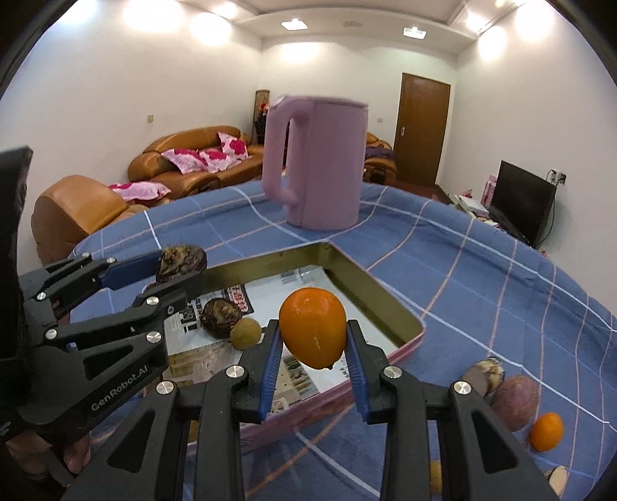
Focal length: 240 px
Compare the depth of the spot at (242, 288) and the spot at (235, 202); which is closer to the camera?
the spot at (242, 288)
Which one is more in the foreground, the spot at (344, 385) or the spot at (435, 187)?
the spot at (344, 385)
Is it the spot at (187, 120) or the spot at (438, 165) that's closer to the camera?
the spot at (187, 120)
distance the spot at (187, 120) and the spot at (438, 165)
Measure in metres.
4.11 m
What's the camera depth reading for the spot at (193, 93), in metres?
2.23 m
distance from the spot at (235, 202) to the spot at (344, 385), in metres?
0.36 m
